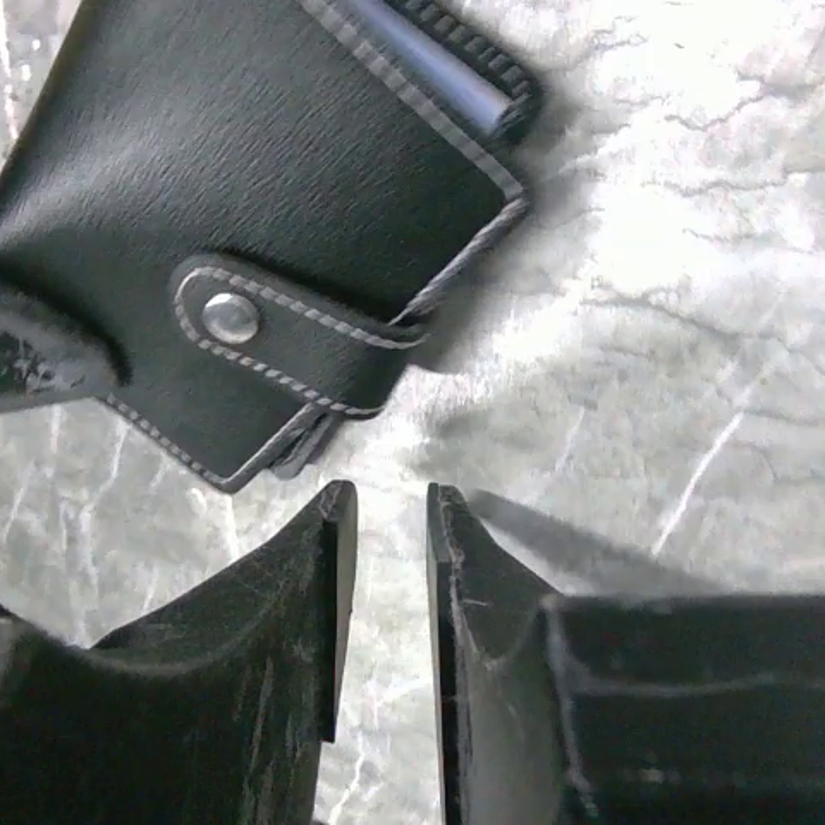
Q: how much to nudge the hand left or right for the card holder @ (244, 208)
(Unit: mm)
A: Left: 24 millimeters.
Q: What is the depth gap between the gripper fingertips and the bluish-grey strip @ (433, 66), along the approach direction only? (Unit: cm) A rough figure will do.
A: Approx. 3 centimeters.
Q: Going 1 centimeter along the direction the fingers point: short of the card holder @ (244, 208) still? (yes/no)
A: Yes.
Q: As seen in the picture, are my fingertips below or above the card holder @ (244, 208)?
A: Below.
